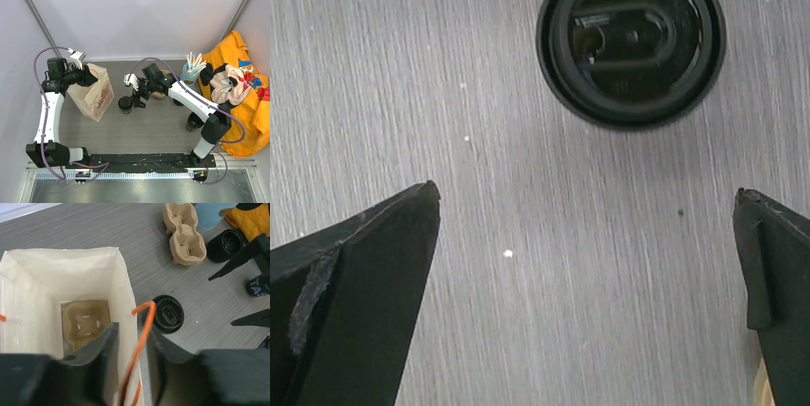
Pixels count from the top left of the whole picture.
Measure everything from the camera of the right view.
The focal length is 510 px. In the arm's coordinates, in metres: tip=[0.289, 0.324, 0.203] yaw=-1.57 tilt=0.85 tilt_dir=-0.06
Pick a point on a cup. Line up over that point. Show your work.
Cup: pixel (630, 36)
Spot straight below the gripper: (567, 160)
Error right in the picture ~ 0.025 m
Error up in the picture ~ 0.063 m
Picture right, in the arm's axes = (cos(yaw), sin(yaw)) = (cos(-1.57), sin(-1.57)) = (0.001, -1.000)
Picture up, in the arm's axes = (-sin(yaw), cos(yaw)) = (1.000, 0.001)
Move = error right * picture right + error up * picture up = 0.025 * (0.001, -1.000) + 0.063 * (1.000, 0.001) = (0.063, -0.025) m
Target = tip + move = (0.289, 0.324) + (0.063, -0.025) = (0.352, 0.299) m
Length of the move = sqrt(0.063**2 + (-0.025)**2) = 0.068 m
Lined up already (within 0.02 m)? 0.068 >= 0.02, so no
